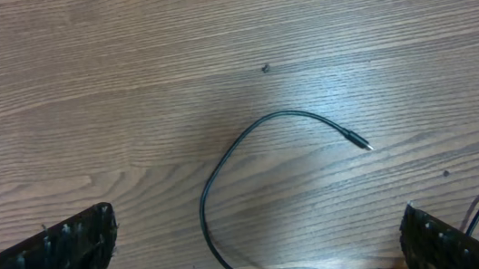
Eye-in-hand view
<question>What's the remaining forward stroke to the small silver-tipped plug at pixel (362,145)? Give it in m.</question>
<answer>roughly 0.194 m</answer>
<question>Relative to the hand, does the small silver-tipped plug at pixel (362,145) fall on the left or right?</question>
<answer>right</answer>
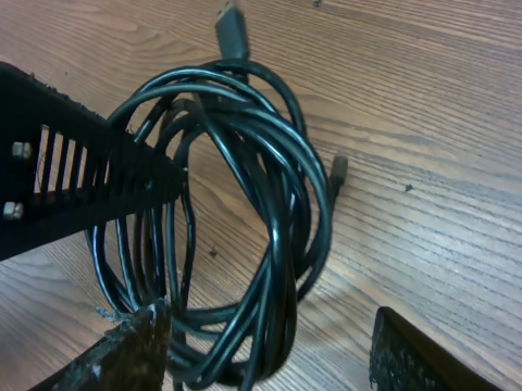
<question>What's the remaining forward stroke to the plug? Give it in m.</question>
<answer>roughly 0.348 m</answer>
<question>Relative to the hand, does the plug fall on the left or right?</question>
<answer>left</answer>
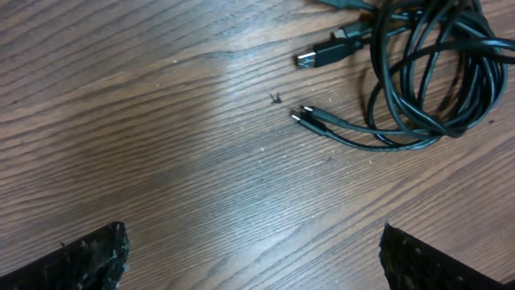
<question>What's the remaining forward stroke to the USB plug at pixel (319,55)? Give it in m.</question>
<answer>roughly 0.115 m</answer>
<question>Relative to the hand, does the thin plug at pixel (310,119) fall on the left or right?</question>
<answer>right</answer>
